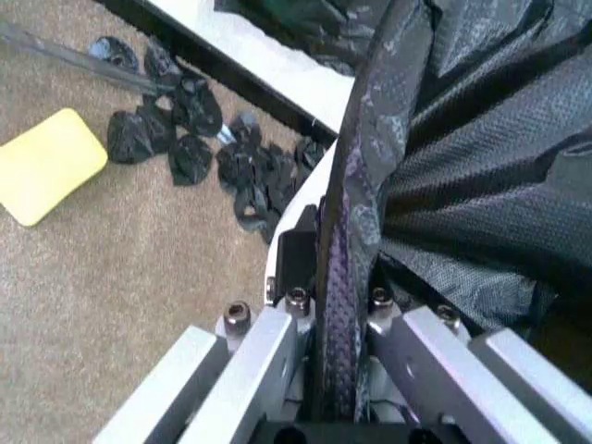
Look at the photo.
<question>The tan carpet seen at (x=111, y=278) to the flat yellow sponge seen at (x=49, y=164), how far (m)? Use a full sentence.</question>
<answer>The tan carpet seen at (x=111, y=278) and the flat yellow sponge seen at (x=49, y=164) are 0.128 meters apart.</answer>
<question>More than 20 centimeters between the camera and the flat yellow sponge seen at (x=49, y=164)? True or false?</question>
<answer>True</answer>
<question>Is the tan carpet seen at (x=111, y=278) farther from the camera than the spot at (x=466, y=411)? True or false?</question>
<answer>True</answer>
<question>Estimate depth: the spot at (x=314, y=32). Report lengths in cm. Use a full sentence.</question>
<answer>The range from the camera to the spot at (x=314, y=32) is 34.2 centimeters.</answer>
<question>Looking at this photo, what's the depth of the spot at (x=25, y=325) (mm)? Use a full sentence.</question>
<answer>From where the picture was taken, the spot at (x=25, y=325) is about 340 millimeters away.</answer>
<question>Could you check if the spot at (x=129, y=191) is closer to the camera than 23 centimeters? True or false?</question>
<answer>False</answer>
